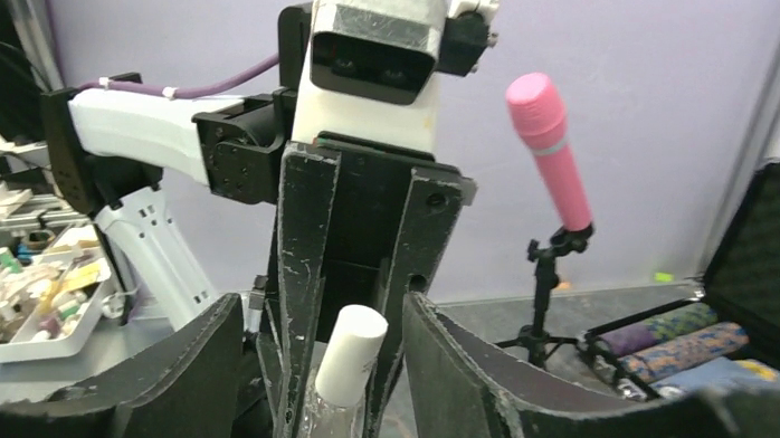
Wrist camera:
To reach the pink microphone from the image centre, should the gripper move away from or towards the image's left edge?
away from

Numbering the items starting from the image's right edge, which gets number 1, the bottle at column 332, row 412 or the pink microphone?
the pink microphone

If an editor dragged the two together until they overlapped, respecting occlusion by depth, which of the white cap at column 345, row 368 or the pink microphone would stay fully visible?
the white cap

